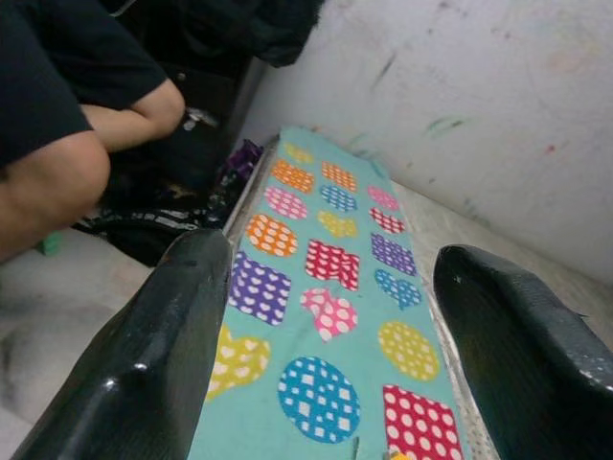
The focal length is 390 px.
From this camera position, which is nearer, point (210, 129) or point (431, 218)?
point (210, 129)

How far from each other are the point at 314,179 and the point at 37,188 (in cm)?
72.6

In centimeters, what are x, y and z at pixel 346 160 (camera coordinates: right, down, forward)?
(12.8, -25.5, 140.7)

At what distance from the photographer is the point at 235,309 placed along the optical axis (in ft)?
1.942

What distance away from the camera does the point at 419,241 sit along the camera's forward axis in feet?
3.833

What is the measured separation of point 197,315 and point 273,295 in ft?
1.973

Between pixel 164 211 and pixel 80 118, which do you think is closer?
pixel 80 118

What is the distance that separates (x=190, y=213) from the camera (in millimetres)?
1126

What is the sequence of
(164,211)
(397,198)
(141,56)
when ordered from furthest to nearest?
(397,198) > (164,211) > (141,56)

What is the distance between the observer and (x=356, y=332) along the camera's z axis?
2.267 ft

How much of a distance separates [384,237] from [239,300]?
564 mm

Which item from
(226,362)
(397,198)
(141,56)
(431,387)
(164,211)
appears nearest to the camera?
(226,362)

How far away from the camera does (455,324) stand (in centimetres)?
9.2

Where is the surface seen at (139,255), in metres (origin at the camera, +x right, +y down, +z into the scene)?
(-0.490, 0.071, 1.101)

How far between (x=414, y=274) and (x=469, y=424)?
0.396m

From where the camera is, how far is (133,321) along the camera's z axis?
0.062m

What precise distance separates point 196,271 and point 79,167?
1.910ft

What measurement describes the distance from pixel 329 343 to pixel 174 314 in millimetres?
602

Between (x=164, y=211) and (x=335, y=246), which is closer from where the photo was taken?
(x=335, y=246)

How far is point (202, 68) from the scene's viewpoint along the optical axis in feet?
3.437

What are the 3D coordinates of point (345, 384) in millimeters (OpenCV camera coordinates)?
(51, 232, 581)

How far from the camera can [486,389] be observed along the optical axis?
0.252 ft

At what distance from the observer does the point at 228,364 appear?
1.669ft
